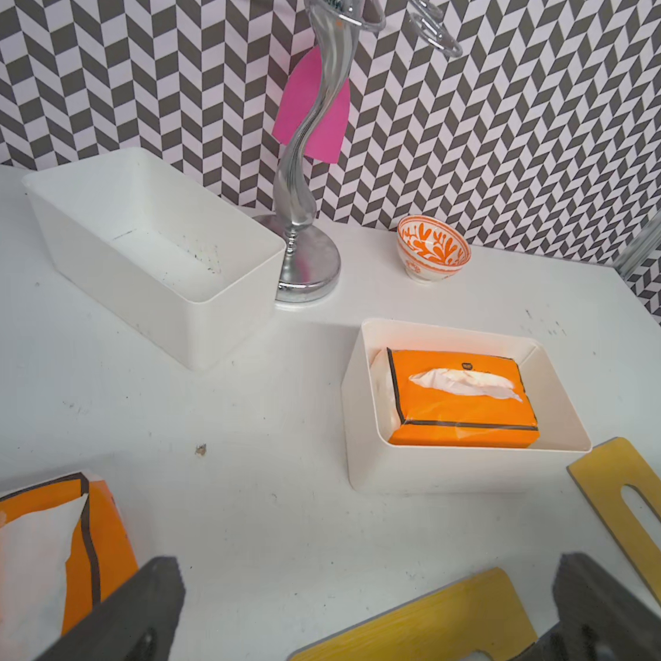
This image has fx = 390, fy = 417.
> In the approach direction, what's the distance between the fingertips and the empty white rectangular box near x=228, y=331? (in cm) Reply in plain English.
30.4 cm from the fingertips.
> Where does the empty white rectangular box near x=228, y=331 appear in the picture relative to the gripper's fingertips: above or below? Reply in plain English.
In the picture, the empty white rectangular box near x=228, y=331 is above the gripper's fingertips.
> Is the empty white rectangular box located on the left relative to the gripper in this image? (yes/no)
Yes
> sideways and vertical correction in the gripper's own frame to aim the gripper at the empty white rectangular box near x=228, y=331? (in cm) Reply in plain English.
You'd move 12.6 cm left and 8.4 cm down.
